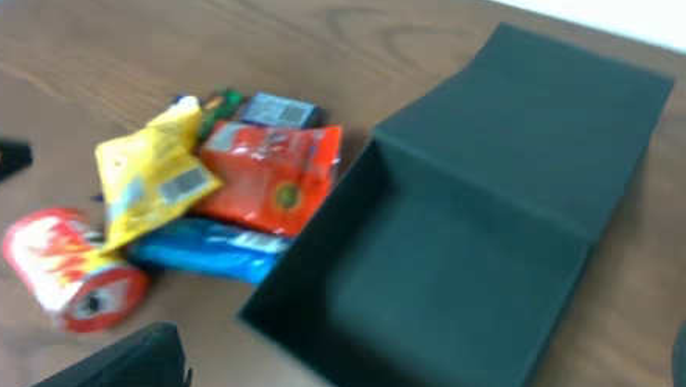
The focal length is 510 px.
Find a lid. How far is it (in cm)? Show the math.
Position in the image: (534, 125)
Edges: (455, 75), (637, 163)
Apparent size = √((637 − 455)² + (163 − 75)²) = 202 px
Physical size ≈ 19.6 cm
Distance from the camera = focal length × physical size / apparent size = 510 × 19.6 / 202 = 49.5 cm
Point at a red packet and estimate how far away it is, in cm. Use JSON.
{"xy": [275, 162], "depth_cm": 47.2}
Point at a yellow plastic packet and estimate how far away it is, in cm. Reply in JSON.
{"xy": [157, 179], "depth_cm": 45.0}
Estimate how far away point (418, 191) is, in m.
0.455
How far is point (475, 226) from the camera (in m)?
0.439
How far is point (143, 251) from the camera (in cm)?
44.7
